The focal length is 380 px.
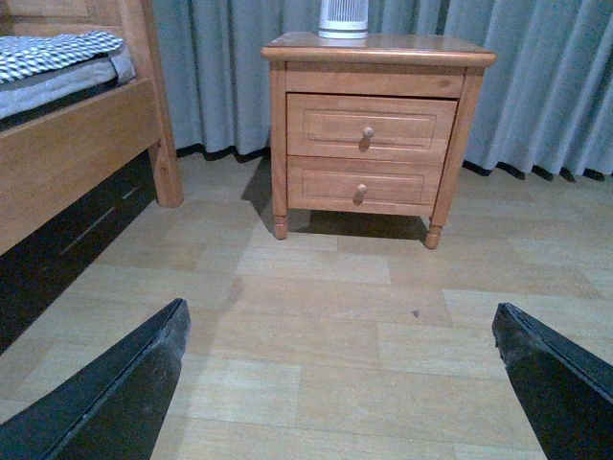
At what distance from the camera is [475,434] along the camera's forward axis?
1.956ft

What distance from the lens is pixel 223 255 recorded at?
3.320 feet

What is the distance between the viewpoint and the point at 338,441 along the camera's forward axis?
0.59 meters

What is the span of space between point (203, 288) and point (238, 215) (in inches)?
14.16

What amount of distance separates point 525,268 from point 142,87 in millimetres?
1056

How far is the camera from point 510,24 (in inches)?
44.27

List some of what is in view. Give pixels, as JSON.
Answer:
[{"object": "orange-brown nightstand", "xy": [377, 50]}]

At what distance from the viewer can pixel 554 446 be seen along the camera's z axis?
8.1 centimetres

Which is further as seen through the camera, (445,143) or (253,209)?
(253,209)

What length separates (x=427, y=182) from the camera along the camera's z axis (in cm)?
90.9

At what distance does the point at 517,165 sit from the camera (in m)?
1.41

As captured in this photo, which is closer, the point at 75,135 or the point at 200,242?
the point at 75,135

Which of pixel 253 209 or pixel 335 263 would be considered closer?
pixel 335 263

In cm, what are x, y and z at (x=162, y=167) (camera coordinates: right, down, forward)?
(-43.0, -20.4, 114.1)

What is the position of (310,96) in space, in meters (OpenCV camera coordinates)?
(0.010, -0.303, 0.830)

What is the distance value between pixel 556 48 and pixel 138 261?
4.517 feet

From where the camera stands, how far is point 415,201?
3.080 feet

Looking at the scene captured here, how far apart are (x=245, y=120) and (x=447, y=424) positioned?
113.6cm
